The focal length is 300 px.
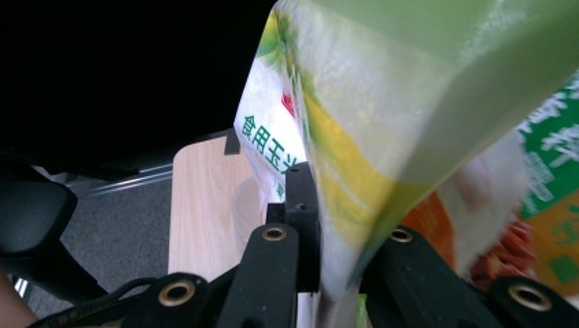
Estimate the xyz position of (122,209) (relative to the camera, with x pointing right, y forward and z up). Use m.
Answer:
(-0.653, 1.157, -0.176)

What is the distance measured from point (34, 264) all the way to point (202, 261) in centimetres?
24.6

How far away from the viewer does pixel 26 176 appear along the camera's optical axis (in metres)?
1.04

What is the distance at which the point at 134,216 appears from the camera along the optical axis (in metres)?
1.13

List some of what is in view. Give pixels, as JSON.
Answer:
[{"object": "bag", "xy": [411, 137]}]

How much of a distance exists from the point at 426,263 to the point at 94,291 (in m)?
0.59

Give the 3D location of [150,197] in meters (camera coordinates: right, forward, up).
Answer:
(-0.547, 1.174, -0.129)

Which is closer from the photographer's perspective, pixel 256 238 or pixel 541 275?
pixel 256 238

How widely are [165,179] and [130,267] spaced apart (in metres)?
0.35

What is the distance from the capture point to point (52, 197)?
333mm

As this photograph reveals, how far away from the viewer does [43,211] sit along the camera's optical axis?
324mm

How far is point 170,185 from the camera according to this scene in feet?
3.92

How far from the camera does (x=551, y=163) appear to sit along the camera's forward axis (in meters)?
0.19

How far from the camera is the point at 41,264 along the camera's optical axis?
388 millimetres

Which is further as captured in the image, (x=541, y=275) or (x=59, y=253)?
(x=59, y=253)

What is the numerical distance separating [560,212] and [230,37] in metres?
0.80

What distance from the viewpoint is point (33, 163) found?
1033 mm
